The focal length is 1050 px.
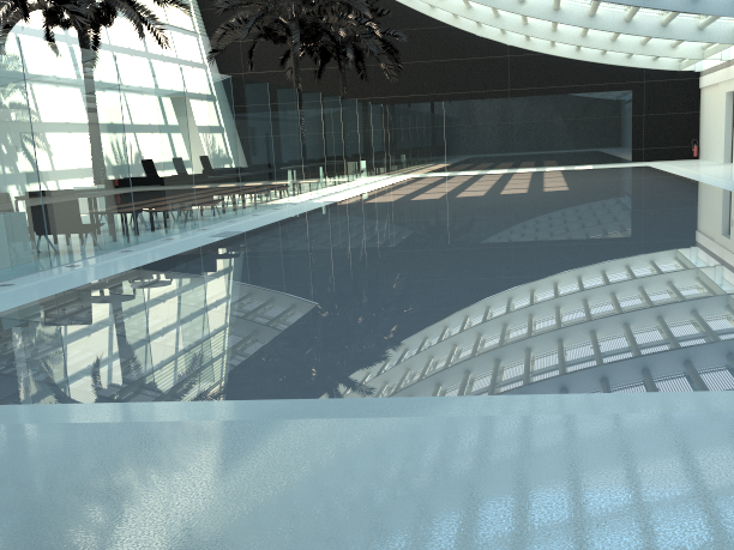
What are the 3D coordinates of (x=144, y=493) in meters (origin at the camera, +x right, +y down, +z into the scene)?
(-0.87, 0.84, 4.01)

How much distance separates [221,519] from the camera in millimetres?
3656

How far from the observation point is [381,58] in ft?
140

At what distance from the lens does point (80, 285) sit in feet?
37.5

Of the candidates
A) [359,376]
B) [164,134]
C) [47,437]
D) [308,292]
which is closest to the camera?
[47,437]

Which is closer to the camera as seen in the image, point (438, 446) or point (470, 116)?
point (438, 446)

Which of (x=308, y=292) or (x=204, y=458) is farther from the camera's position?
(x=308, y=292)

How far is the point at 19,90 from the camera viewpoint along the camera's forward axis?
41.3 ft

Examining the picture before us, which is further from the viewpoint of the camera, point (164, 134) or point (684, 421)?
point (164, 134)

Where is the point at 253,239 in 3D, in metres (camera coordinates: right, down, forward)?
(-1.71, -0.52, 16.21)

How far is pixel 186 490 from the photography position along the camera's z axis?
4006mm

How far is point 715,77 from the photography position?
3718 cm

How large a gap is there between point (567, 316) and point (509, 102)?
3410cm

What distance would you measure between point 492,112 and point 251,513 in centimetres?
3832

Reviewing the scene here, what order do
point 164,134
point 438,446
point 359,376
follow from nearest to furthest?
1. point 438,446
2. point 359,376
3. point 164,134

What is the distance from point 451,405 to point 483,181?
91.5ft

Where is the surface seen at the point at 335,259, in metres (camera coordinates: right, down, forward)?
(-0.37, -0.17, 12.63)

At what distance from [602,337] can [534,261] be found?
4443mm

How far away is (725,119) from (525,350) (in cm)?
3119

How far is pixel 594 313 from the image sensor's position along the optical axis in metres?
7.80

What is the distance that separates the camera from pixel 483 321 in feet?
25.3

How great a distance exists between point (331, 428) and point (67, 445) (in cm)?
121

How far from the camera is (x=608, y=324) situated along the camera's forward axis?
7.31 meters
